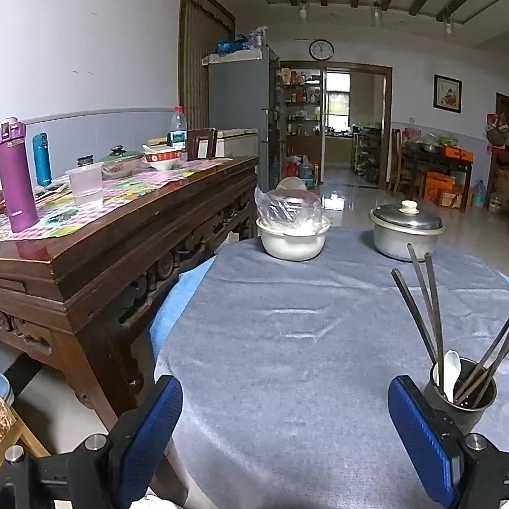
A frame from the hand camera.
Assess: is the plastic bag located at (287, 211) too wide for a finger spread of 15 inches? (yes/no)

No.

compared to the dark wooden sideboard located at (72, 300), is the plastic bag located at (287, 211) closer to or farther from the camera?

farther

To place the metal pot located at (399, 225) at the dark wooden sideboard located at (72, 300), which direction across the image would it travel, left or right?

left

Compared to the metal pot located at (399, 225), is the plastic bag located at (287, 211) more to the left or to the right in this photo?

left

Judging by the photo, is the white bowl located at (281, 245) more to the left or more to the right than the dark wooden sideboard located at (72, 300)?

right

